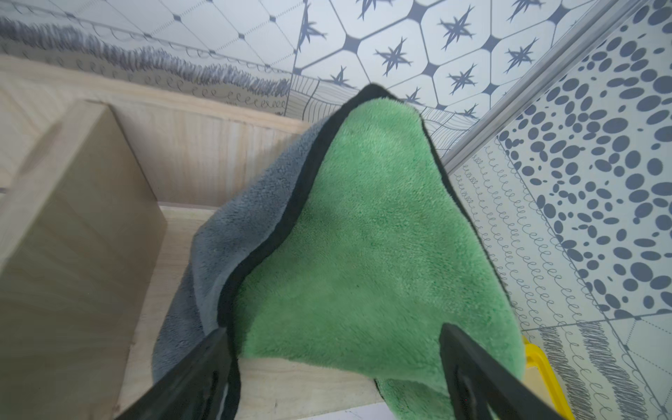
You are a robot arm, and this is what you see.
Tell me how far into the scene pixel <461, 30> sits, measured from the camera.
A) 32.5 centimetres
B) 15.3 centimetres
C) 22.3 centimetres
A) 32.5 centimetres
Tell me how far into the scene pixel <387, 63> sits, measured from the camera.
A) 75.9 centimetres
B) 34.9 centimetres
B) 34.9 centimetres
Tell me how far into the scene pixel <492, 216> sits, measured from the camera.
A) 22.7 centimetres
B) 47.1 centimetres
B) 47.1 centimetres
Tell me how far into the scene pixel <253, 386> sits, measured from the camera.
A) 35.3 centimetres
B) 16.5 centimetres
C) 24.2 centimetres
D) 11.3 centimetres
B) 16.5 centimetres
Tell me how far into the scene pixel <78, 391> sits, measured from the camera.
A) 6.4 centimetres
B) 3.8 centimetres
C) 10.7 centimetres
C) 10.7 centimetres
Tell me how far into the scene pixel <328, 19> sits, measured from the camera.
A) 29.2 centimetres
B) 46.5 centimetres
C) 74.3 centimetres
A) 29.2 centimetres
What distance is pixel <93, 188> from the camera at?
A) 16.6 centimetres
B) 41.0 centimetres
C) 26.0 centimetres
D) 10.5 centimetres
D) 10.5 centimetres
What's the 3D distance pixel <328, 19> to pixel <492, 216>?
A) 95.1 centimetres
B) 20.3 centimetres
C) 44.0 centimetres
C) 44.0 centimetres
